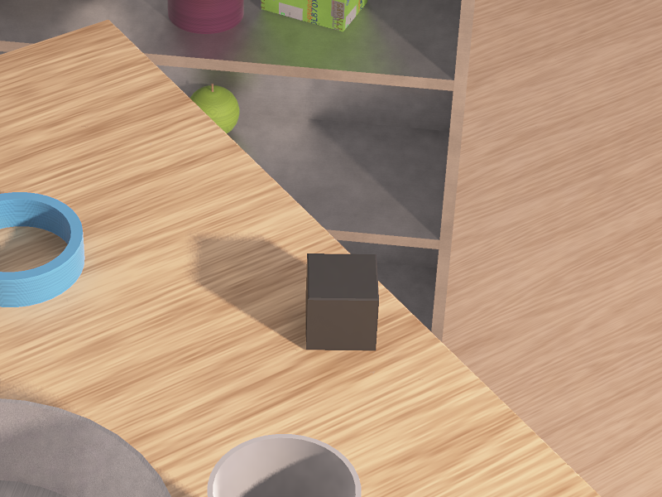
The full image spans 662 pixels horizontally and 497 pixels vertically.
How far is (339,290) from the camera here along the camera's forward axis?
1.184m

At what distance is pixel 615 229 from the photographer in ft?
8.045

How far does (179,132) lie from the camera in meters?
1.381

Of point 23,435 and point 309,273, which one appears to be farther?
point 309,273

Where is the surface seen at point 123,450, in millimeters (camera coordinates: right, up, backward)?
(-119, -116, -1075)

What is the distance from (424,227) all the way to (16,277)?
3.028ft

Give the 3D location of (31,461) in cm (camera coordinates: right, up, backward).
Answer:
(-17.6, -12.6, -110.2)

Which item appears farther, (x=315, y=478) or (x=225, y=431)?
(x=225, y=431)

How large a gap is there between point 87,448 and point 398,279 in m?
1.275

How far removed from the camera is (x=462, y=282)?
2.363 m

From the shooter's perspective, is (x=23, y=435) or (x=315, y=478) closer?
(x=315, y=478)

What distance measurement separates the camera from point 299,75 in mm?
1946

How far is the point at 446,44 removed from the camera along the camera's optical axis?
1.979 m

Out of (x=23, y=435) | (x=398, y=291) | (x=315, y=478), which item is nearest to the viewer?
(x=315, y=478)

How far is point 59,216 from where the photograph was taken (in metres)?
1.272

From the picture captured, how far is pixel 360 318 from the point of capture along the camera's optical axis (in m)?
1.188

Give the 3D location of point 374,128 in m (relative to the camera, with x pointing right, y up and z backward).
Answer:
(0.052, 0.142, -2.221)

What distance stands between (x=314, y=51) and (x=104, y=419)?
874 mm

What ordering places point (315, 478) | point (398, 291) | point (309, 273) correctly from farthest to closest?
point (398, 291), point (309, 273), point (315, 478)

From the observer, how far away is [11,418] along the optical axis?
110.0 cm

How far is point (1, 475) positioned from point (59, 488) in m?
0.036

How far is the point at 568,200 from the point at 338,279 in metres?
1.345

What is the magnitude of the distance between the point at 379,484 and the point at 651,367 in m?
1.190
